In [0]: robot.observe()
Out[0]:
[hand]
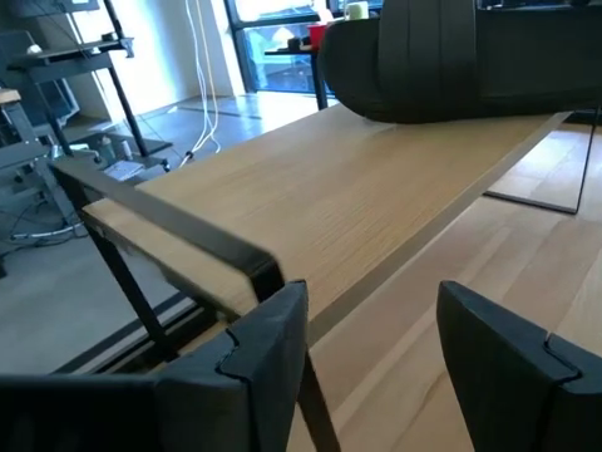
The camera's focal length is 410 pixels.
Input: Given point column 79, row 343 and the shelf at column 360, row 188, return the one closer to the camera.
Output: shelf at column 360, row 188
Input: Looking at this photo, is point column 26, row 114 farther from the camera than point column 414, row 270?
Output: yes
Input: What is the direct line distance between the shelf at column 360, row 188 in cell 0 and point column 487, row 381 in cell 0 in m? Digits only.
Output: 0.16
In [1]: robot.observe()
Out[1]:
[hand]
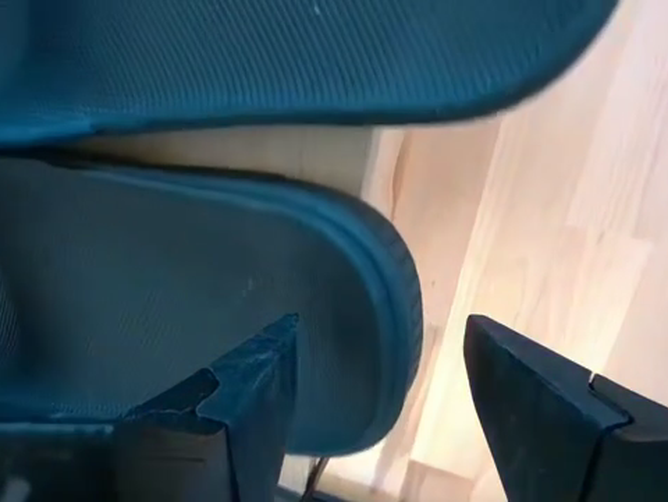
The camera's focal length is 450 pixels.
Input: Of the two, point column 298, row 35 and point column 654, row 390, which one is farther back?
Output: point column 654, row 390
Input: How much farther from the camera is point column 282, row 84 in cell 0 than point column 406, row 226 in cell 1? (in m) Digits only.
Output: 3.77
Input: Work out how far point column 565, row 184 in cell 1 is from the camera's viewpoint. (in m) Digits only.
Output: 0.24
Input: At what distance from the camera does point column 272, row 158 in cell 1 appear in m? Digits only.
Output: 0.13
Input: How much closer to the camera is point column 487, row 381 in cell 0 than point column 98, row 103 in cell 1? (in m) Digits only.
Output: 0.04
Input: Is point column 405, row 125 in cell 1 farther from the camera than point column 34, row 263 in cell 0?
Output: no
